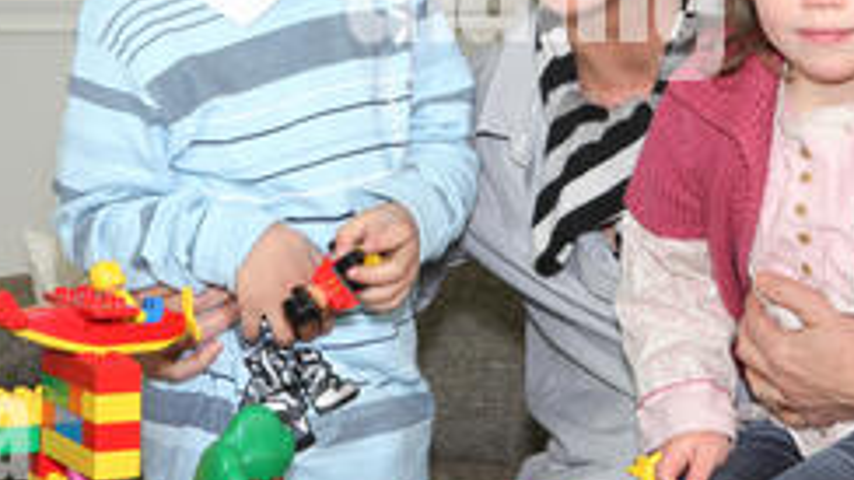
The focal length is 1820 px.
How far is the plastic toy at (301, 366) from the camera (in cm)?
148.4
